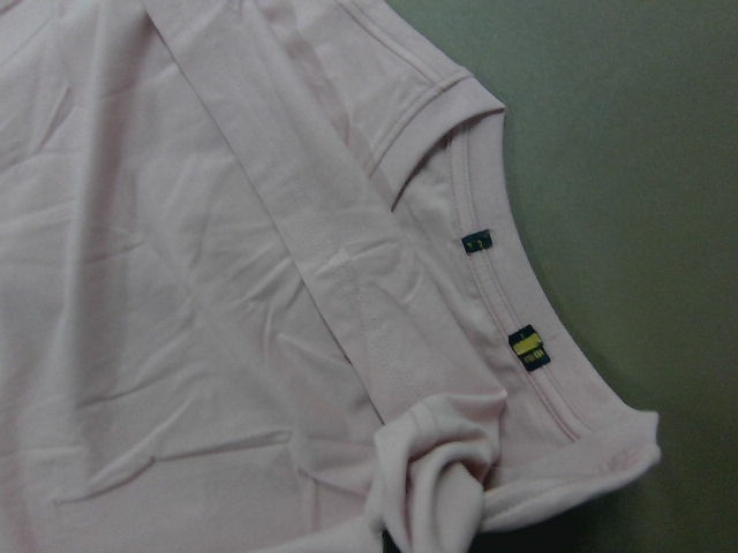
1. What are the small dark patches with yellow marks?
Sewn-in clothing labels
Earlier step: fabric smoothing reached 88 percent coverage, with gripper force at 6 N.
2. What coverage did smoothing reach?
Smoothing reached 88 percent coverage.
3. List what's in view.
Pale pink garment, two dark labels, green surface
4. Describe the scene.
A pale pink garment lies wrinkled and partly folded on a plain greenish surface. Its opening is on the right, with two small dark labels sewn inside the band. Part of the fabric is bunched up near the bottom.
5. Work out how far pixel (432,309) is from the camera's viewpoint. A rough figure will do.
approx. 23 cm
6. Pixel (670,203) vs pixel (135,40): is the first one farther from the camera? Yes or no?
no
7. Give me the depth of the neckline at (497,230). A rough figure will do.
approx. 23 cm
